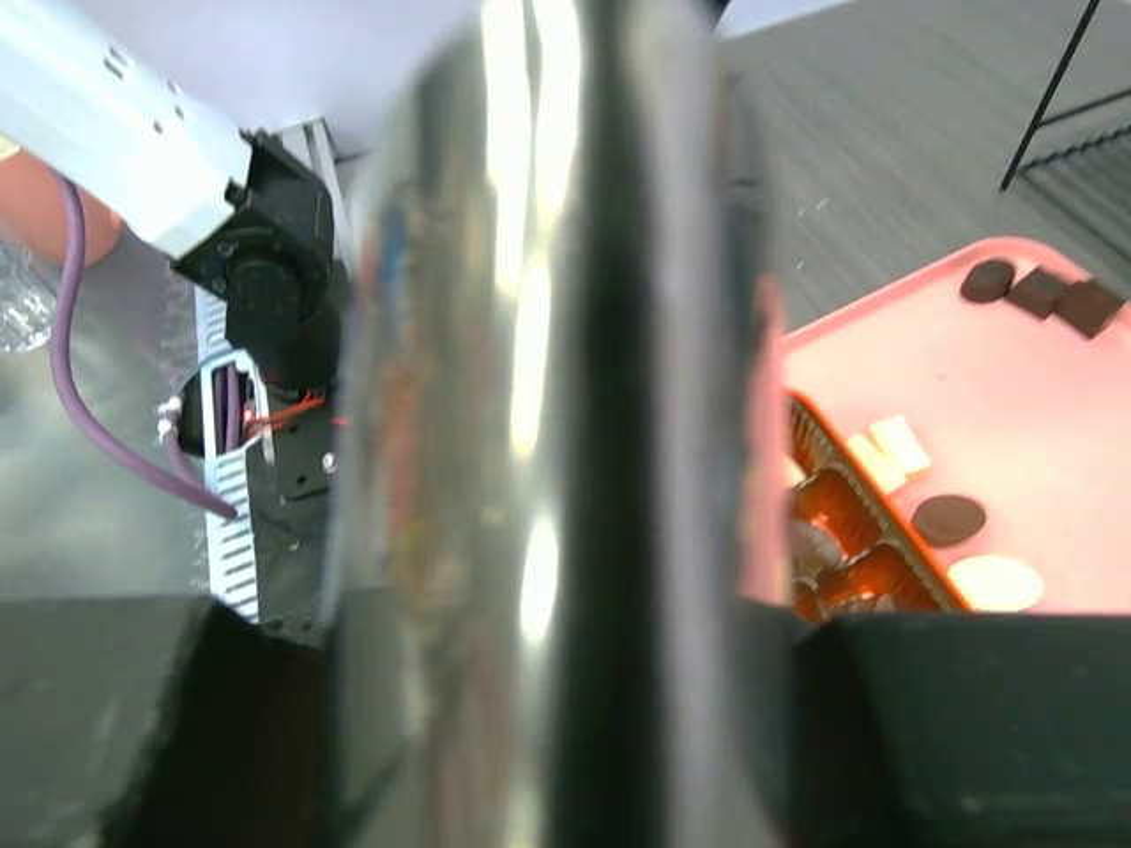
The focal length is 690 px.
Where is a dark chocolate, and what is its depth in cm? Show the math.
Pixel: (1038, 292)
Endpoints: (1026, 309), (1047, 273)
Size in pixels = √((1047 − 1026)² + (309 − 273)²) = 42 px
Physical size ≈ 2.5 cm
Distance = focal length × physical size / size in pixels = 690 × 2.5 / 42 = 41.1 cm
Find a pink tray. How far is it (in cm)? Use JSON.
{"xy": [1015, 401], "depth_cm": 38.7}
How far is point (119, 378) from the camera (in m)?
0.49
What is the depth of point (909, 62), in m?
0.59
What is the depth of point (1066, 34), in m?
0.58
